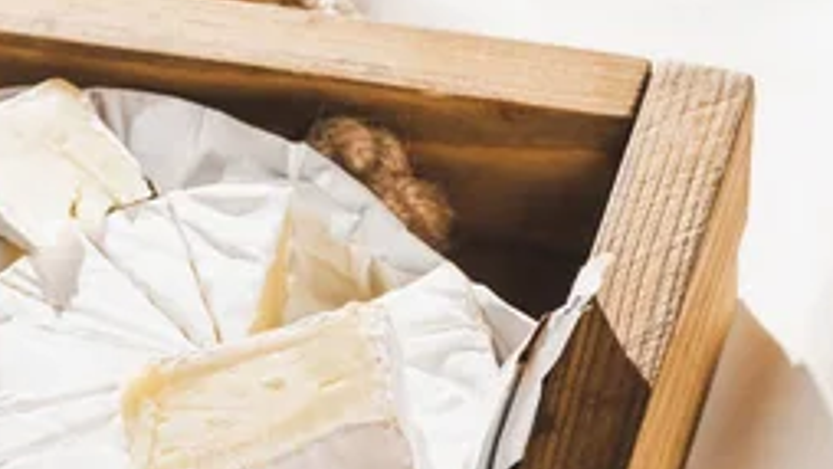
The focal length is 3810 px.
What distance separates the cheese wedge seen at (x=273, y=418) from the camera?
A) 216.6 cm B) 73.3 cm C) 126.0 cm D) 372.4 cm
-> B
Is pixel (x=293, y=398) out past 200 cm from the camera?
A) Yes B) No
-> B
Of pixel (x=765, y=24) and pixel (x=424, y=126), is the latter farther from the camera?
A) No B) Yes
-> A
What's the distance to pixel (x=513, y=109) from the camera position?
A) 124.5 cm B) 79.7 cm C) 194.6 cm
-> B
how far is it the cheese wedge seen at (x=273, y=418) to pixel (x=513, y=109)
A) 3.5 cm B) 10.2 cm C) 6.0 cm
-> B
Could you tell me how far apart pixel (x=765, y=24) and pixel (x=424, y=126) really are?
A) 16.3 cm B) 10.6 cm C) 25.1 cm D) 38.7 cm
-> A
